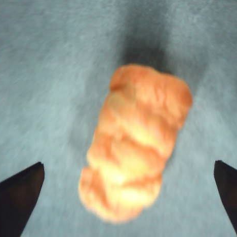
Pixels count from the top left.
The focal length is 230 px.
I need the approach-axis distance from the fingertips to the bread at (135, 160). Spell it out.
two centimetres
